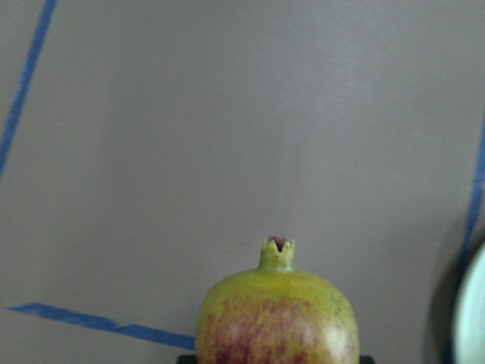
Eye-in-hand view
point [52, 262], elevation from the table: 0.000 m.
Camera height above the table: 0.293 m.
